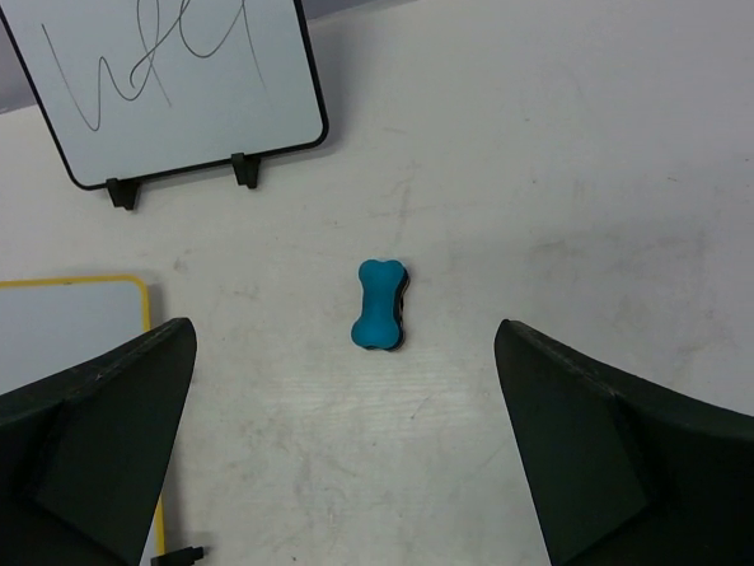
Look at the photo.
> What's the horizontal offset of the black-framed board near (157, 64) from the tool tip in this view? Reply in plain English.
Compared with the fingertips, the black-framed board near (157, 64) sits off to the side by 6.9 in left.
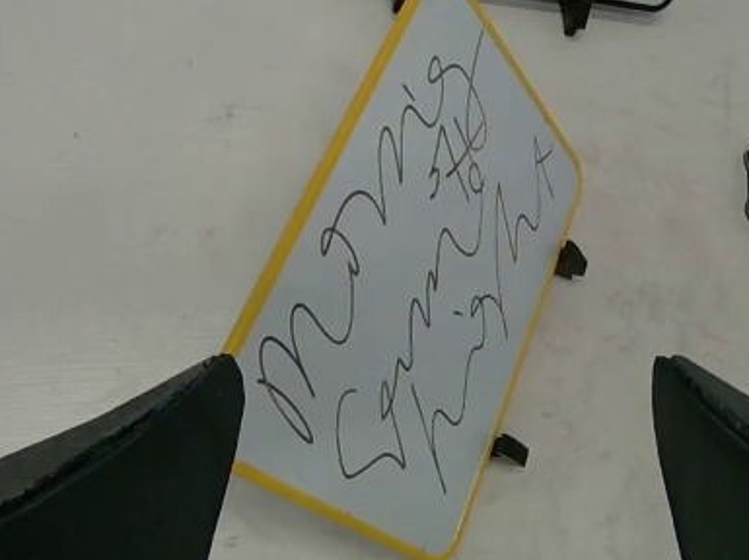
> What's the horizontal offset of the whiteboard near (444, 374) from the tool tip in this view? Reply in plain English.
Compared with the fingertips, the whiteboard near (444, 374) sits off to the side by 0.6 in left.
